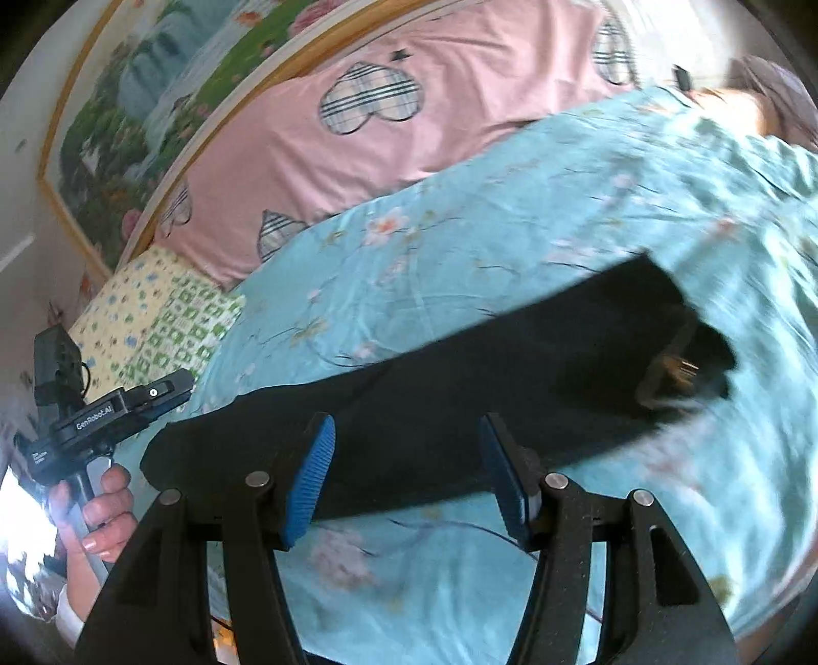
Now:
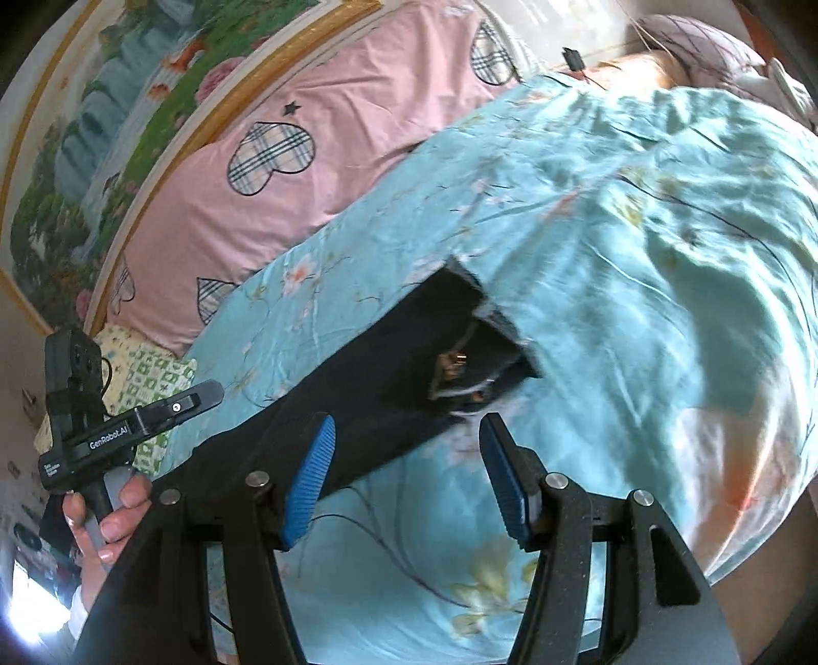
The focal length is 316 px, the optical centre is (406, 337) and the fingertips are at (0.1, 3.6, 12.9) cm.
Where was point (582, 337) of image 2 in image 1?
[755, 368]
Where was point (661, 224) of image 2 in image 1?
[804, 280]
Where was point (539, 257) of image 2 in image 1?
[710, 275]
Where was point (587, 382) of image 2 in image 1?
[763, 414]
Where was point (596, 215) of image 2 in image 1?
[758, 251]
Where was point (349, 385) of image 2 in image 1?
[499, 365]
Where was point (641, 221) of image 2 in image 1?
[788, 271]
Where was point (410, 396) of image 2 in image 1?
[599, 396]
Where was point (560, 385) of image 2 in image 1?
[744, 412]
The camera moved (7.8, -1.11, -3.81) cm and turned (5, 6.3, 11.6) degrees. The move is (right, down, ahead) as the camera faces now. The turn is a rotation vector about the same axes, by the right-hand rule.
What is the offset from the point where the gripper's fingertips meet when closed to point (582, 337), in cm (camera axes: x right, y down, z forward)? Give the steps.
Match in image 1: (755, 368)
Lens distortion: too large to triangulate
Estimated depth ≈ 13.3 cm
Right of the camera ≈ 8.3 cm
Down from the camera ≈ 0.0 cm
From the fingertips = (right, down, depth) - fingertips = (8.3, 0.0, 13.3) - (0.1, 3.6, 12.9) = (8.2, -3.6, 0.4) cm
Between the fingers? no
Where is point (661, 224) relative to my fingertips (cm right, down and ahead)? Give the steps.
Match in image 1: (804, 280)
Lens distortion: too large to triangulate
Estimated depth ≈ 13.1 cm
Right of the camera ≈ 15.0 cm
Down from the camera ≈ -6.6 cm
From the fingertips = (right, down, depth) - fingertips = (15.0, -6.6, 13.1) - (0.1, 3.6, 12.9) = (14.9, -10.2, 0.2) cm
Between the fingers? no
